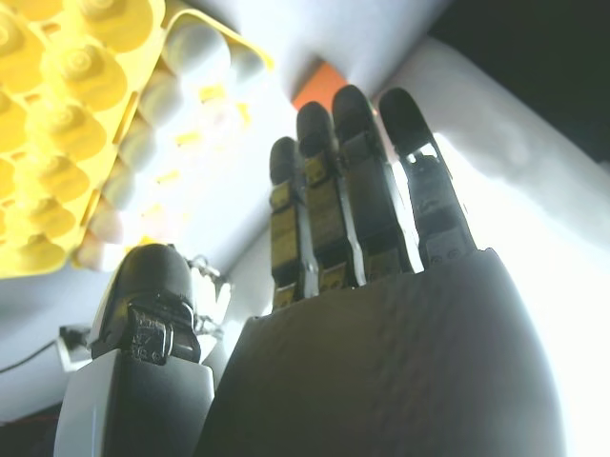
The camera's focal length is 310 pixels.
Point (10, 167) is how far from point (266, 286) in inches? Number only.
19.5
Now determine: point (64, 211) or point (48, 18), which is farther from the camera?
point (64, 211)
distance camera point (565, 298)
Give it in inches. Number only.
17.8
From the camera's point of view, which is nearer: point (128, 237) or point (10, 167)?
point (10, 167)
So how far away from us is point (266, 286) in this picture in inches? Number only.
25.2
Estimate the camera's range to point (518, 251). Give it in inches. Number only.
19.6
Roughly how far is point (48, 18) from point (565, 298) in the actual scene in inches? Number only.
23.9
